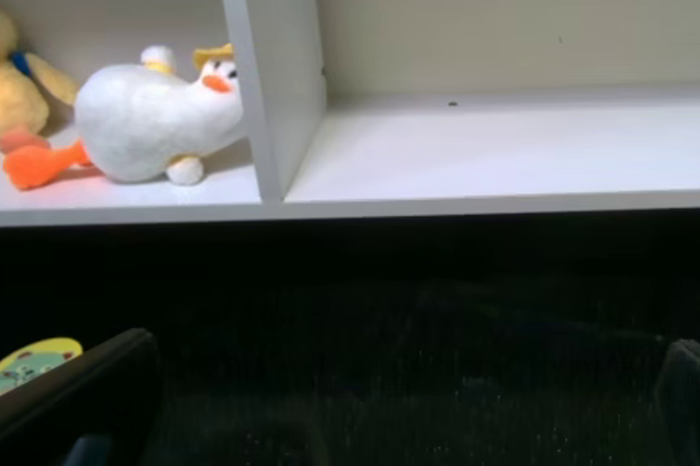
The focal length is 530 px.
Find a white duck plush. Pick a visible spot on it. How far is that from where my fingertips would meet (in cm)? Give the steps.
Where the fingertips would meet: at (412, 344), depth ≈ 9.9 cm
White duck plush: at (154, 120), depth ≈ 32.3 cm
Ahead = object depth − fingertip depth = 32.3 − 9.9 = 22.4 cm
Right of the fingertips ≈ -15.9 cm
Down from the fingertips ≈ -6.9 cm
Straight-line distance = √(ahead² + right² + down²) = √(22.4² + (-15.9)² + (-6.9)²) = 28.3 cm
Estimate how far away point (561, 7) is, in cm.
42.1
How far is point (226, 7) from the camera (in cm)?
27.4
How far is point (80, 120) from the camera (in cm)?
32.9
